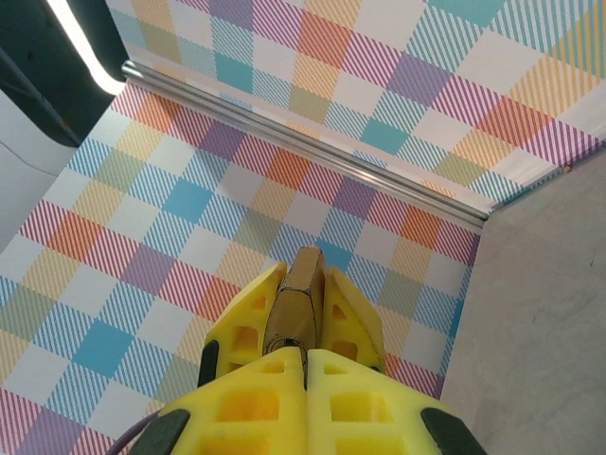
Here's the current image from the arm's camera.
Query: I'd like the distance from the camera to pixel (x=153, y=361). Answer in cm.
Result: 73.5 cm
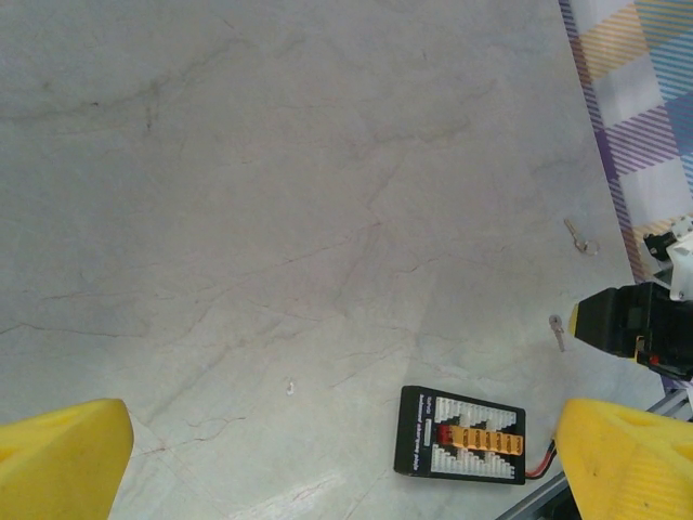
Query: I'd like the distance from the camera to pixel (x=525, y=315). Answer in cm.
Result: 46.8 cm
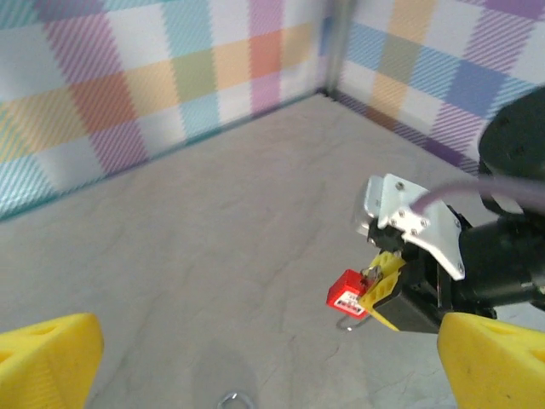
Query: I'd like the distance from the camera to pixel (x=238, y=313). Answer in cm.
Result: 43.1 cm
